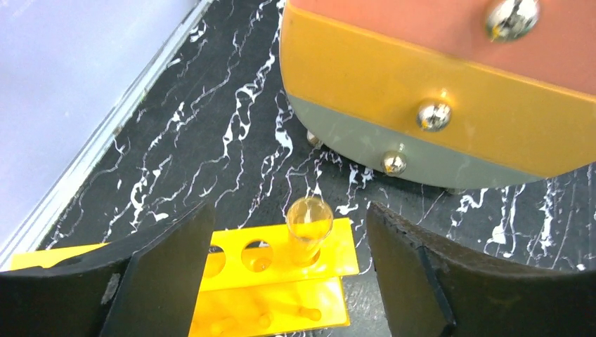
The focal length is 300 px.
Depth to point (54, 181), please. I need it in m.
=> 0.344
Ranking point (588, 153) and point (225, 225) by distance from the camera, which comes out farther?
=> point (225, 225)
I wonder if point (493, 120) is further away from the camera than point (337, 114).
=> No.
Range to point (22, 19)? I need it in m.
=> 0.262
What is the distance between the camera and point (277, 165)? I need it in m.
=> 0.331
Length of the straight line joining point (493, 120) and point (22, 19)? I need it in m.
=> 0.384
